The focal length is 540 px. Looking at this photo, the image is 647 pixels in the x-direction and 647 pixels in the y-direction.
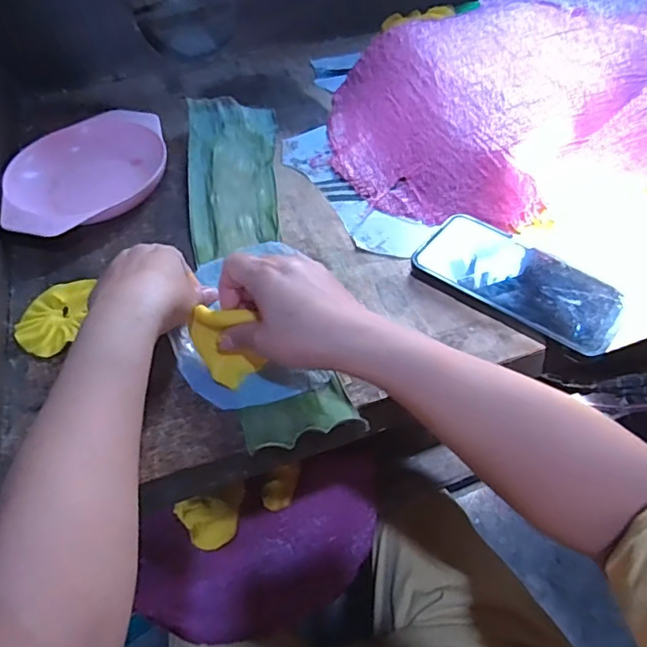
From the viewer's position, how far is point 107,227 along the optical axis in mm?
524

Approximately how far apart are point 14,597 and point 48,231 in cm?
33.3

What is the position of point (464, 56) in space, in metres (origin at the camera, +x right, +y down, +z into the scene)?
(0.159, -0.297, 0.581)

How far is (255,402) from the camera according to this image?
38.9 cm

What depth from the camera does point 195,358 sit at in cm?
41.6

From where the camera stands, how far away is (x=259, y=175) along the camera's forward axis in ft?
1.808

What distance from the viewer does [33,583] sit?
0.789 ft

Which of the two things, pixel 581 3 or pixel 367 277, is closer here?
pixel 367 277

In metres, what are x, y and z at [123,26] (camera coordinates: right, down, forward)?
(-0.232, -0.354, 0.658)

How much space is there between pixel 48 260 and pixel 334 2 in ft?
1.590

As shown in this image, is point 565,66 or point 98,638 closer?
point 98,638

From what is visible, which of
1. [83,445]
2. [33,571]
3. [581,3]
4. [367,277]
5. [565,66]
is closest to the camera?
[33,571]

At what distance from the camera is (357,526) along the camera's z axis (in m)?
0.605

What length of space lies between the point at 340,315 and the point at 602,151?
310 mm

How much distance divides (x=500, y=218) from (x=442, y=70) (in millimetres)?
211

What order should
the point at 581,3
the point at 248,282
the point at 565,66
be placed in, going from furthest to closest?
the point at 581,3 > the point at 565,66 > the point at 248,282

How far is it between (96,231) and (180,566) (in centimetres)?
35.6

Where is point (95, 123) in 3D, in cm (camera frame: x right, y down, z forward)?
(-22.9, -20.7, 57.3)

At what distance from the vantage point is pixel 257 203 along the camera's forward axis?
20.62 inches

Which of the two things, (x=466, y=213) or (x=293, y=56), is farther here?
(x=293, y=56)

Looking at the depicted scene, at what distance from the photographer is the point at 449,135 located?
1.682ft

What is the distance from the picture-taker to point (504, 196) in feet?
1.513

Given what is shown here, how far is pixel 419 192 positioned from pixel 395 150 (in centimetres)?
6.6
